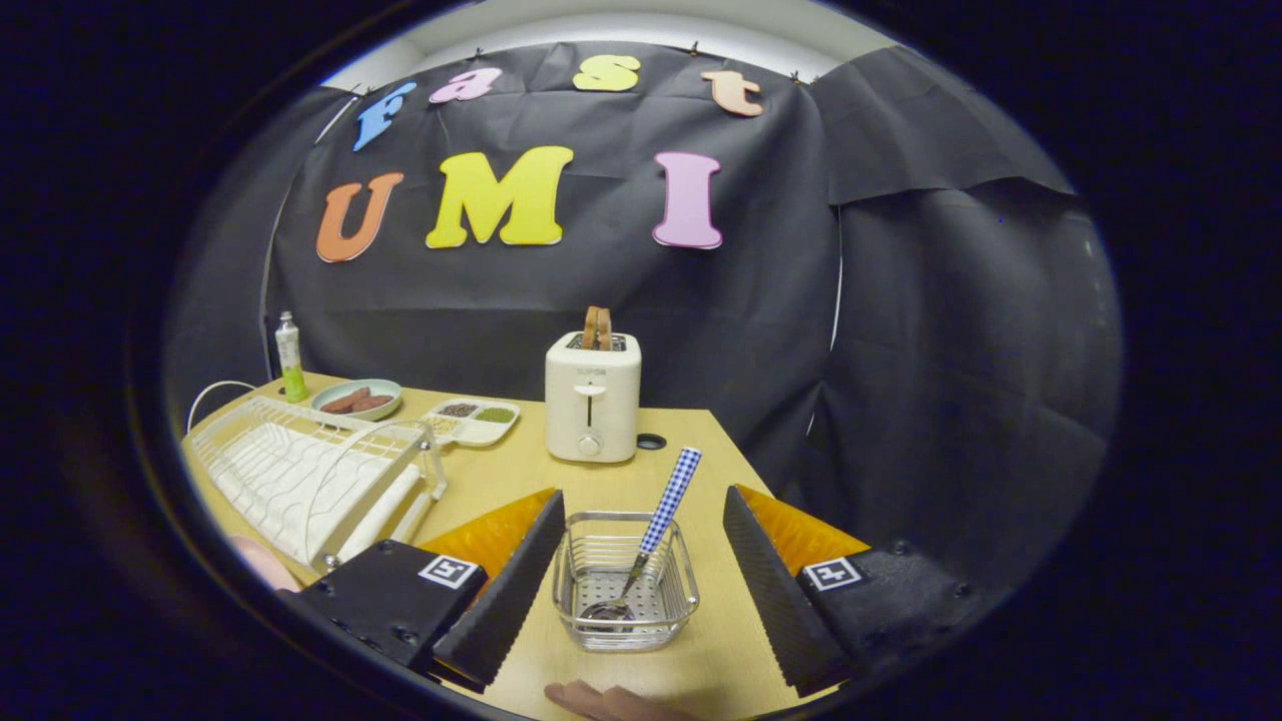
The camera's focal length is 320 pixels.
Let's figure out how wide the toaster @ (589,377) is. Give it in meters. 0.117 m
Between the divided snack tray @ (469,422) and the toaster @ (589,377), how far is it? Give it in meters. 0.254 m
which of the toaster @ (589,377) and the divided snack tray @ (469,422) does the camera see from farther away the divided snack tray
